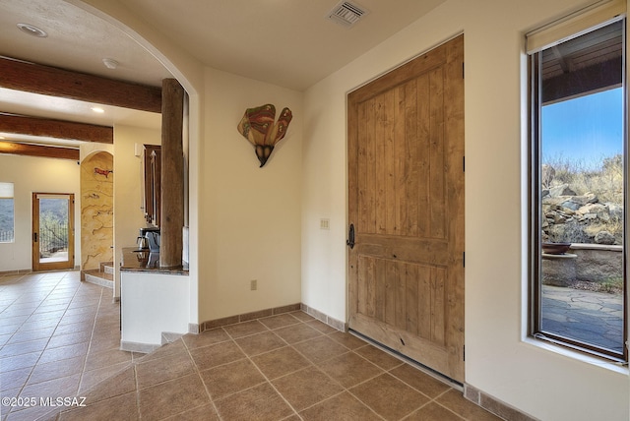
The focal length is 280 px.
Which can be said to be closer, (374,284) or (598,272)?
(598,272)

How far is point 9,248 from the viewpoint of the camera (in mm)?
6738

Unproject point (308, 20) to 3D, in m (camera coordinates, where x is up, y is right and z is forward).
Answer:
(1.49, -0.05, 2.22)

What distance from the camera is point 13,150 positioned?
6305mm

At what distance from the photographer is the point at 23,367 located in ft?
8.98

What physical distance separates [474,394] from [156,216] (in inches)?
150

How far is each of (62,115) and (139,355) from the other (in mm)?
4373

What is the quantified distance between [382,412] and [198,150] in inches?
106

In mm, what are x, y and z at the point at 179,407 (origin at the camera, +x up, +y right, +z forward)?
(-1239, -850, 1783)

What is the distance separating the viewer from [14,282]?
5.96 meters

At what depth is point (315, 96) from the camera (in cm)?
337

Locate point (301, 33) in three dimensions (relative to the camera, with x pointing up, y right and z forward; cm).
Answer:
(150, -11, 240)

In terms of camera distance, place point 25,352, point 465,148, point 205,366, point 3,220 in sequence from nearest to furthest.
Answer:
1. point 465,148
2. point 205,366
3. point 25,352
4. point 3,220

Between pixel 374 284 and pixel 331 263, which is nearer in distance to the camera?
pixel 374 284

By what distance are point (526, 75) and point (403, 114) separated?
0.86 m

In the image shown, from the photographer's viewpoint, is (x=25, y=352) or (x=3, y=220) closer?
(x=25, y=352)

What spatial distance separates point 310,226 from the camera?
345 cm

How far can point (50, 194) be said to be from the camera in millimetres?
7246

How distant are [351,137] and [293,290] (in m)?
1.97

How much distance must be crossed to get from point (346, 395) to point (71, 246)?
865cm

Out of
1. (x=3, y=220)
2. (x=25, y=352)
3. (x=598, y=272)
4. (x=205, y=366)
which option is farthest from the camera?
(x=3, y=220)

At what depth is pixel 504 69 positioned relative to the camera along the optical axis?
169cm

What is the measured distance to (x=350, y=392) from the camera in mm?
1932
